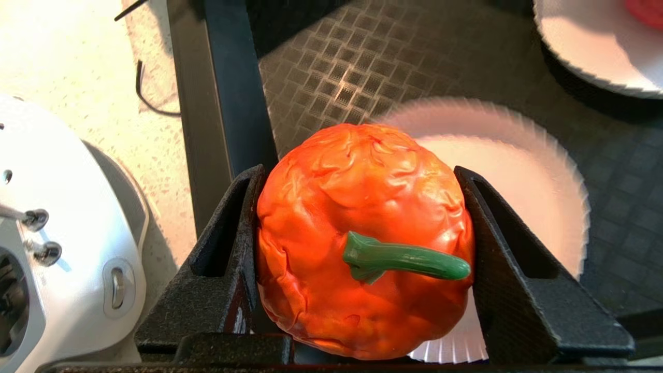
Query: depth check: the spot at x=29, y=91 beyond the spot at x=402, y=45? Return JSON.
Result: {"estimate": true}
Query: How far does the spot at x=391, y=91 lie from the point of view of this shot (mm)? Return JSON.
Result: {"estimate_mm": 168}
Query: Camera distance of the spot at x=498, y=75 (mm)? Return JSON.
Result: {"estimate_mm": 155}
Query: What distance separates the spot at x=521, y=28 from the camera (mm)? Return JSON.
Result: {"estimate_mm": 156}
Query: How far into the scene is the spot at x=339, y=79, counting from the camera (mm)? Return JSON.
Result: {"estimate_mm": 178}
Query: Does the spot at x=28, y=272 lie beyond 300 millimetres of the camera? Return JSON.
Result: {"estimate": false}
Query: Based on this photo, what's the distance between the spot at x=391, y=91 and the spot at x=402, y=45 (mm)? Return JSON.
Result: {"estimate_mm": 25}
